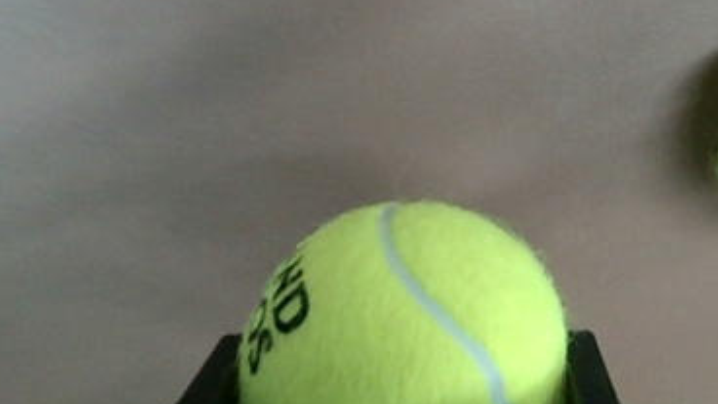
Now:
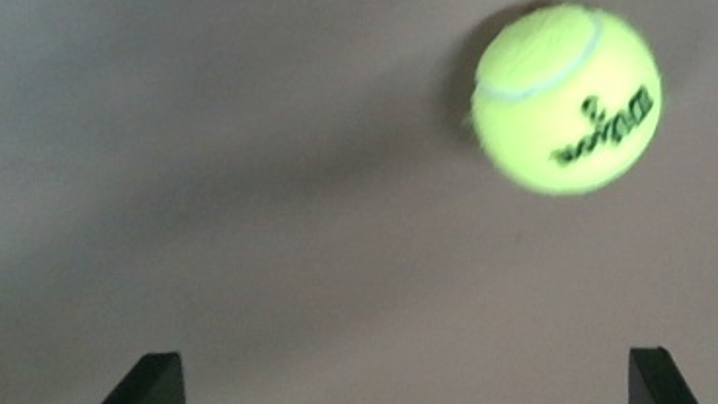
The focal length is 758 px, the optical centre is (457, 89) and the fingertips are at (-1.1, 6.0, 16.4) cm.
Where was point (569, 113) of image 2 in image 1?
out of view
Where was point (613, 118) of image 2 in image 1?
out of view
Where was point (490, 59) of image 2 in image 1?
out of view
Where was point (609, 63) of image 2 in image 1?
out of view
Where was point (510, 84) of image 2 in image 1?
out of view
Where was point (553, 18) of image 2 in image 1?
out of view
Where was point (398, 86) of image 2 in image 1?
[609, 122]
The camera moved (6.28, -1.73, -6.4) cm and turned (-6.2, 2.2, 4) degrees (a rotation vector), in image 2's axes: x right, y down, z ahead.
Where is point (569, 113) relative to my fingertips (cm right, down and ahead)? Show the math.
In image 1: out of view, so can't triangulate
Estimated depth ≈ 25.0 cm
Right of the camera = (x - centre x) × depth / focal length = (569 - 457) × 25.0 / 758 = 3.7 cm
Down from the camera = (y - centre y) × depth / focal length = (113 - 89) × 25.0 / 758 = 0.8 cm
Offset = (right, down, depth) - fingertips = (3.7, 0.8, 25.0) - (-1.1, 6.0, 16.4) = (4.8, -5.2, 8.6) cm
Would the fingertips close on that exact spot? no
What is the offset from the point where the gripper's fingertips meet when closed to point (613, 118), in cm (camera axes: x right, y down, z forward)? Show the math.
In image 1: out of view, so can't triangulate
Estimated depth ≈ 25.2 cm
Right of the camera = (x - centre x) × depth / focal length = (613 - 457) × 25.2 / 758 = 5.2 cm
Down from the camera = (y - centre y) × depth / focal length = (118 - 89) × 25.2 / 758 = 1.0 cm
Offset = (right, down, depth) - fingertips = (5.2, 1.0, 25.2) - (-1.1, 6.0, 16.4) = (6.3, -5.0, 8.8) cm
Would the fingertips close on that exact spot? no
